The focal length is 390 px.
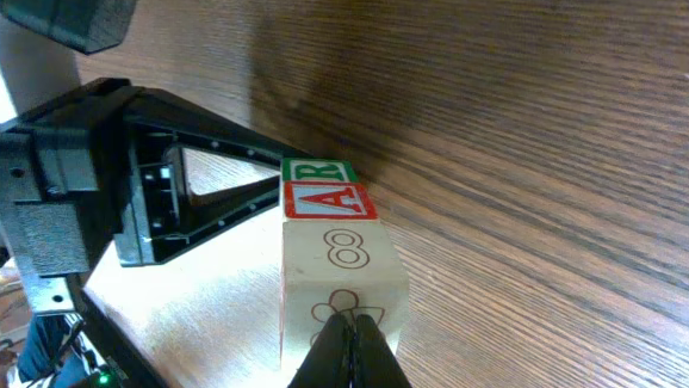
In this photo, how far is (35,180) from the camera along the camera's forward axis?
114 mm

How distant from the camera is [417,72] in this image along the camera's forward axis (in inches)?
5.63

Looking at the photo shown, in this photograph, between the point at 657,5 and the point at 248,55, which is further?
the point at 248,55

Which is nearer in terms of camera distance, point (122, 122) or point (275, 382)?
point (122, 122)

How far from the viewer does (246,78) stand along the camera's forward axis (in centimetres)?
20.6

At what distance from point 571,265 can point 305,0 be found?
148 mm

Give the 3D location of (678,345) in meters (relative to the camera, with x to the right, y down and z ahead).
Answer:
(0.098, 0.044, 0.112)

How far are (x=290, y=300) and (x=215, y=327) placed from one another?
0.801 ft

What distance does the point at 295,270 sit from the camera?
9.5 cm

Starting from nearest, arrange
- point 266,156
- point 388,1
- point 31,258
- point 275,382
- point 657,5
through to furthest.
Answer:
1. point 657,5
2. point 31,258
3. point 388,1
4. point 266,156
5. point 275,382

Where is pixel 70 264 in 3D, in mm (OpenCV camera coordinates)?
(-90, 23, 127)

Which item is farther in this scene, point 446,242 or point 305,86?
point 305,86

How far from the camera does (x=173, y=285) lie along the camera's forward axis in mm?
336

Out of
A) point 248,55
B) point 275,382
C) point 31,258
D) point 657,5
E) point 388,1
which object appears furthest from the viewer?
point 275,382

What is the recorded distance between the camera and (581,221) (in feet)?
0.395

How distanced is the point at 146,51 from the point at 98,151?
0.182 m

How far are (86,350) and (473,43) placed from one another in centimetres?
57.2

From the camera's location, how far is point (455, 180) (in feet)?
0.473

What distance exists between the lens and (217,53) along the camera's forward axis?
0.217 meters

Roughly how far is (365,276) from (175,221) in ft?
0.335

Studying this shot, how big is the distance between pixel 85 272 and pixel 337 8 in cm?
13.7

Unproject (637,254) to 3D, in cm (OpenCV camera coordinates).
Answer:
(8.7, 1.8, 11.3)

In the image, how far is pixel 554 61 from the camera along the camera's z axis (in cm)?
11.4
